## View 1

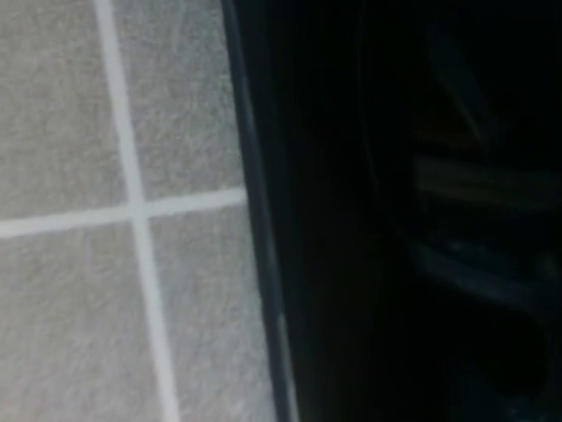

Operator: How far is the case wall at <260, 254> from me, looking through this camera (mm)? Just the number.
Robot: 157
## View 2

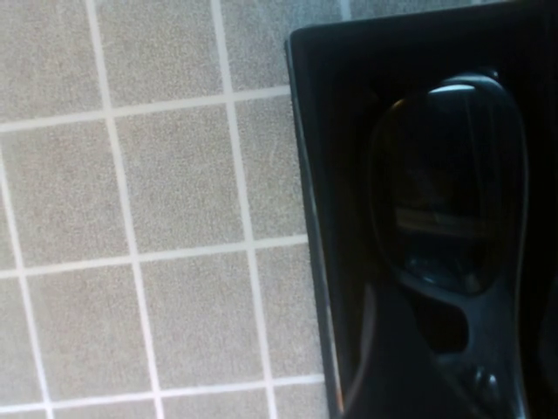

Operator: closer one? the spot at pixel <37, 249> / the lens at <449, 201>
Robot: lens at <449, 201>
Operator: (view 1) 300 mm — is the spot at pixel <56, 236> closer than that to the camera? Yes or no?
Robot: Yes.
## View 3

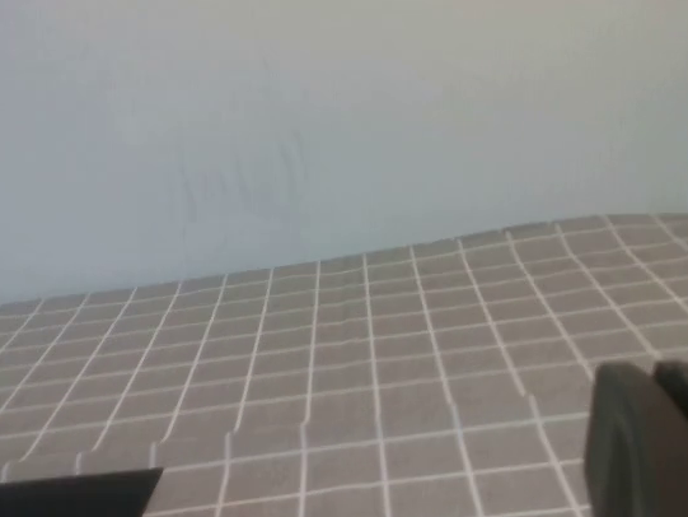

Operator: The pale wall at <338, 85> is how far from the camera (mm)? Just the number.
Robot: 723
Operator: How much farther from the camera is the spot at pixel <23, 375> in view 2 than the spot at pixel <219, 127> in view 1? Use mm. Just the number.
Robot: 29
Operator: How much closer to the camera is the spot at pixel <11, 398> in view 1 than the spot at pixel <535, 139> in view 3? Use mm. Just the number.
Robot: 584
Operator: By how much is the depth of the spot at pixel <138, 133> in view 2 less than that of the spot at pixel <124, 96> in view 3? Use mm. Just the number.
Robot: 555
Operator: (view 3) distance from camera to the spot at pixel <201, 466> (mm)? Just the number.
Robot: 475
